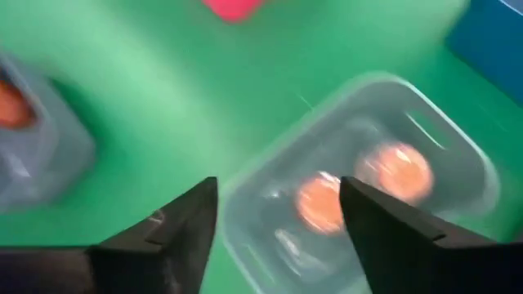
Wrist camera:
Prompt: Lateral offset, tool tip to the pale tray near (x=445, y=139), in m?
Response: 0.140 meters right, more or less.

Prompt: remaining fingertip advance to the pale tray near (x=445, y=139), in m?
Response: I'd say 0.108 meters.

